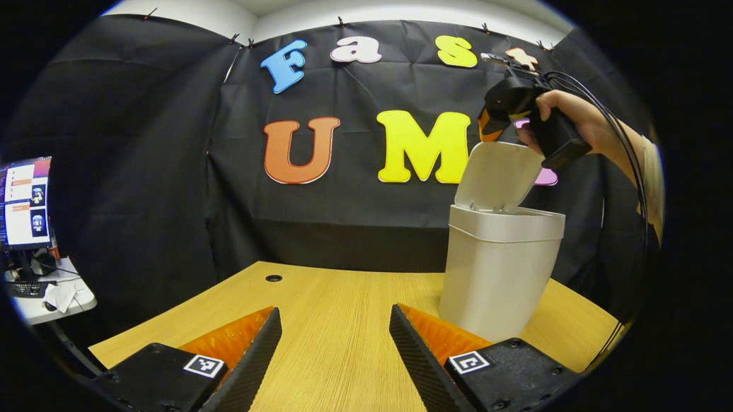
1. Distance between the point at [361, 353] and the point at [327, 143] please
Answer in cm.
71.7 cm
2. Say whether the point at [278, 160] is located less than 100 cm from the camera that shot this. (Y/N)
Y
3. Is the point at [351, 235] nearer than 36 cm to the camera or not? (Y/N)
N
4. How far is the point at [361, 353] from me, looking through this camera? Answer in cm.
30.6 cm
